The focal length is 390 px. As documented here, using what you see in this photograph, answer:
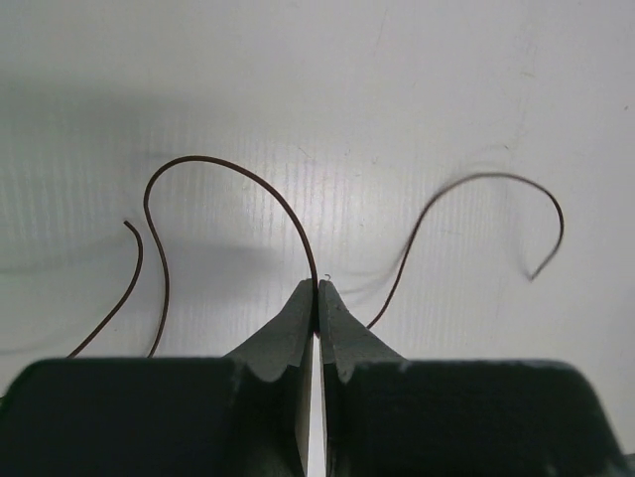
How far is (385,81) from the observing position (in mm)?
195

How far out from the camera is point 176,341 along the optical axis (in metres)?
0.189

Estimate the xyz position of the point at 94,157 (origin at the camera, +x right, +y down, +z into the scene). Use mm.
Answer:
(-91, -39, 168)

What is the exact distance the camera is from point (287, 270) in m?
0.197

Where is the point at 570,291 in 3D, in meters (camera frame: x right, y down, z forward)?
(0.172, 0.029, 0.243)

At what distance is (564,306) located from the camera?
24.5cm

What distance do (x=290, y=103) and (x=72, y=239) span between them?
0.116 m

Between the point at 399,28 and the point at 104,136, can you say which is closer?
the point at 104,136

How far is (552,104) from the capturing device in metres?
0.220

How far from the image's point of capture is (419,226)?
0.211m

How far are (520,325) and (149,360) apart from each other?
0.257m

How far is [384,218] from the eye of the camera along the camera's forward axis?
20.6 centimetres

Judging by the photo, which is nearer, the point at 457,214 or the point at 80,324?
the point at 80,324

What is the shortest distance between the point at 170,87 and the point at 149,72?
0.010m

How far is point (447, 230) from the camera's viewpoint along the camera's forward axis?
0.709 feet

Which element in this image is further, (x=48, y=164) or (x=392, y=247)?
(x=392, y=247)

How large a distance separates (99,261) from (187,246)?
0.125 feet
